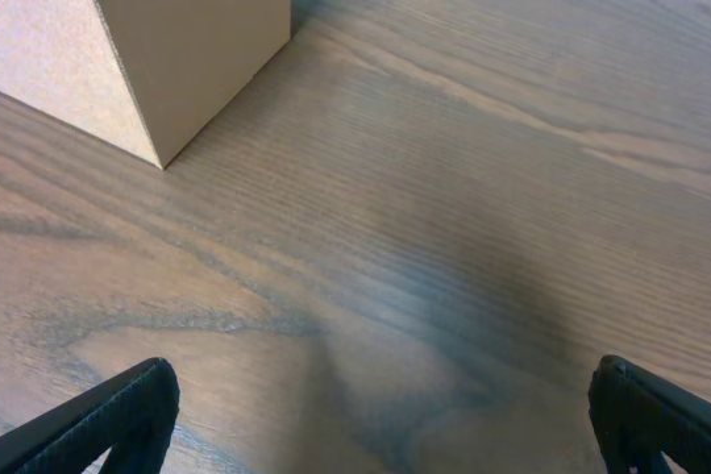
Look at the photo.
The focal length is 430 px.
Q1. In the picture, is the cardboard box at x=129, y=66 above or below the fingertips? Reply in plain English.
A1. The cardboard box at x=129, y=66 appears above the fingertips in the picture.

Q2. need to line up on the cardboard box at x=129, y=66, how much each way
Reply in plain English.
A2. The move is 10.2cm to the left and 6.2cm up.

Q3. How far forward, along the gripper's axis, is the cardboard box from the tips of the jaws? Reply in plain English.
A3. About 11.3cm, forward only.

